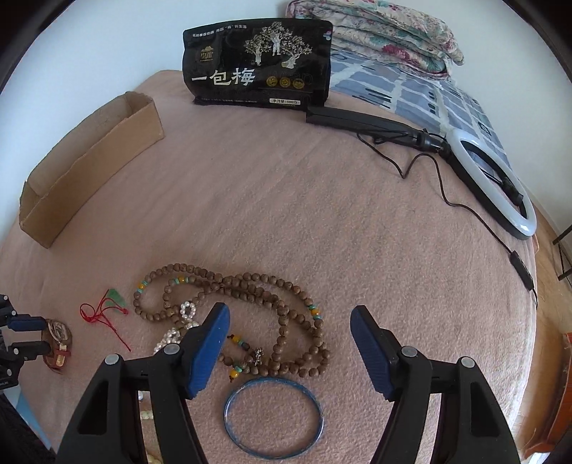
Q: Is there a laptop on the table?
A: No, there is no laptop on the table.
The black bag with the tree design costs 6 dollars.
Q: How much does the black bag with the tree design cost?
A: It costs 6 dollars.
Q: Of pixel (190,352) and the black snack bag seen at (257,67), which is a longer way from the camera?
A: the black snack bag seen at (257,67)
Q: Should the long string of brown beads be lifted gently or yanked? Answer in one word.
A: Gently
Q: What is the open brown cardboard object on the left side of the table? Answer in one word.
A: Box
